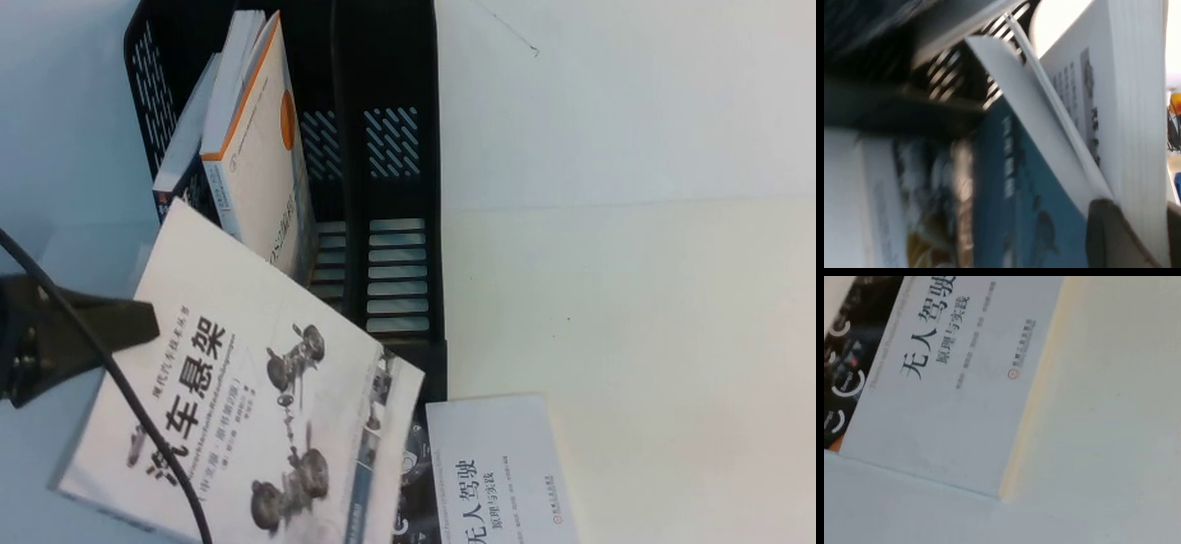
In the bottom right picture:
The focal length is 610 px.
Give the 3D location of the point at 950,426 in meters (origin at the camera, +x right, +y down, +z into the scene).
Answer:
(-0.030, 0.010, 0.346)

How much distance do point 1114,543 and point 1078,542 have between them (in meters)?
0.019

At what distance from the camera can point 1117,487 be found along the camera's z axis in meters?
0.326

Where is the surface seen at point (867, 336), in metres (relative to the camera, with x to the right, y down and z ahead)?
(-0.081, -0.044, 0.374)

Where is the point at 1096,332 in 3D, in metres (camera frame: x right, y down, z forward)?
(0.055, -0.045, 0.360)

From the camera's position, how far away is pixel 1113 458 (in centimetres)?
33.2

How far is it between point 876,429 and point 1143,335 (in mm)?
163

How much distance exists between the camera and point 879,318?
37.7cm

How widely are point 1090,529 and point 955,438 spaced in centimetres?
9.1

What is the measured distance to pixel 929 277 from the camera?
382 mm

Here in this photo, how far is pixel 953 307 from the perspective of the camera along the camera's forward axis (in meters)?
0.374

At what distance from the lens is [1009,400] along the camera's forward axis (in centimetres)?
34.7

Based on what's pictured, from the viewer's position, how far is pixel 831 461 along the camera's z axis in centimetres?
35.2

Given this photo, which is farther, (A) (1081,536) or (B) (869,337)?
(B) (869,337)

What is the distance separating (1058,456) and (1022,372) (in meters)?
0.053

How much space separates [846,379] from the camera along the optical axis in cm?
36.6

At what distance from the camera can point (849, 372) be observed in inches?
14.47

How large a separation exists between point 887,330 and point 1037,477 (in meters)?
0.129

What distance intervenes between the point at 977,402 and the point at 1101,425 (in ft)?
0.234
